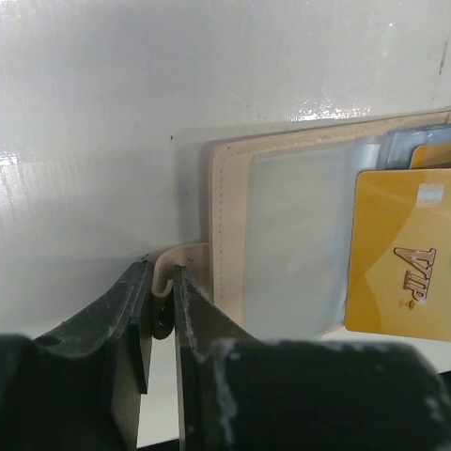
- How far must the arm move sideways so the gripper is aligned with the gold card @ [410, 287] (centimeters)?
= 10.6 right
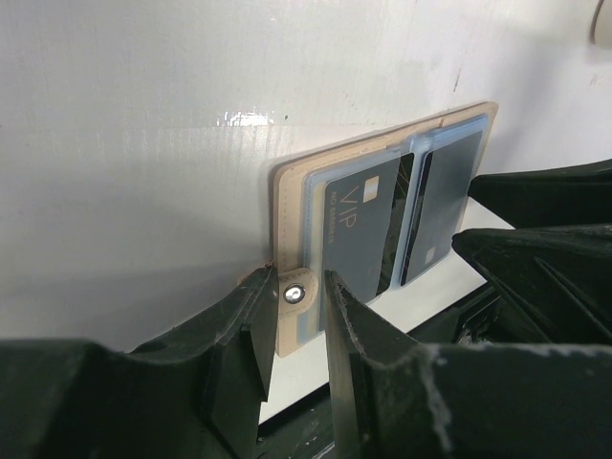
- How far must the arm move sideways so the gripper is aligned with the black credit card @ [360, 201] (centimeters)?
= 2.6 right
